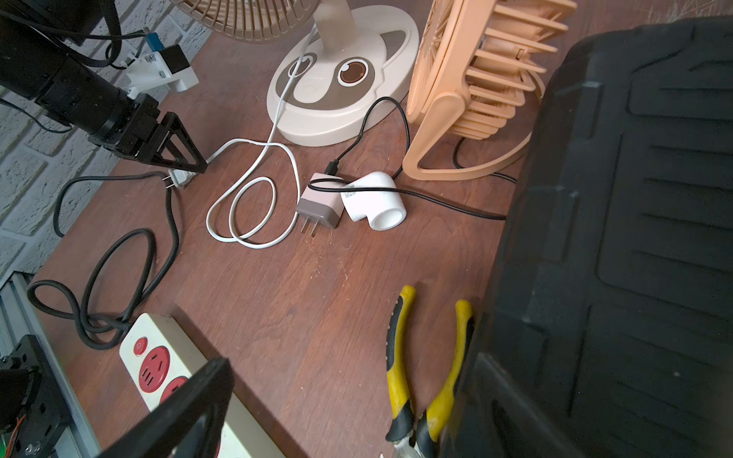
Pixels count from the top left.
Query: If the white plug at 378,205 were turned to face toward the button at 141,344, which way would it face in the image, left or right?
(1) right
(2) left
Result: 2
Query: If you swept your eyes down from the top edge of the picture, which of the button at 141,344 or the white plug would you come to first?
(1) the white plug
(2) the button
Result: 1
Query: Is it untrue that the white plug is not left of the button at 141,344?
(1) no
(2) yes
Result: 1
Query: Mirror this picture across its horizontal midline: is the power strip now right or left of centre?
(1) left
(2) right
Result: 1
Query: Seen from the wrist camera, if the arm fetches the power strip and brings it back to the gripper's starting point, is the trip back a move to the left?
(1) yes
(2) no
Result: 2
